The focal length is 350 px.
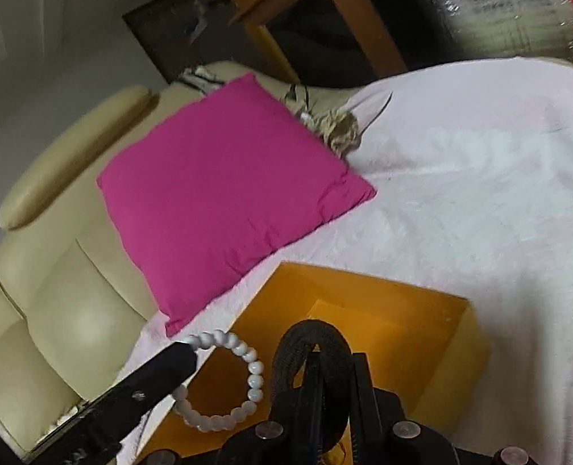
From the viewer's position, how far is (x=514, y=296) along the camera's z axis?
224 millimetres

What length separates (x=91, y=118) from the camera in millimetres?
747

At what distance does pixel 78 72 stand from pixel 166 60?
1.156 m

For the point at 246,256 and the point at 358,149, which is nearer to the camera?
the point at 246,256

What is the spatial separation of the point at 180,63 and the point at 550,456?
4.810 metres

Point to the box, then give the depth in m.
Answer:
[416, 353], 0.232 m

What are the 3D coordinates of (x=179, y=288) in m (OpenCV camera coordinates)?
(-0.162, 0.080, 0.505)

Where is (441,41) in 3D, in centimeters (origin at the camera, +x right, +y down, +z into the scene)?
(41.4, -56.0, 82.0)

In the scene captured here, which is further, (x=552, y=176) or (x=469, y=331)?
(x=552, y=176)

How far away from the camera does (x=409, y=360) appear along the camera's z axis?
23.1 centimetres

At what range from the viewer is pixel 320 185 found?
1.667 ft

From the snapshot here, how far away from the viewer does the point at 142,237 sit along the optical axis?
1.743ft

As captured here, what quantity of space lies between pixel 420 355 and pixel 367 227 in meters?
0.213

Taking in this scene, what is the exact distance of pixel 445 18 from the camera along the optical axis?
0.756m

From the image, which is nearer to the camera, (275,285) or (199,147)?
(275,285)

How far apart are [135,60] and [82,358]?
13.904ft

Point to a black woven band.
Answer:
(308, 342)

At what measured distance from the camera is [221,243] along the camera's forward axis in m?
0.499

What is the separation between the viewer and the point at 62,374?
577 millimetres
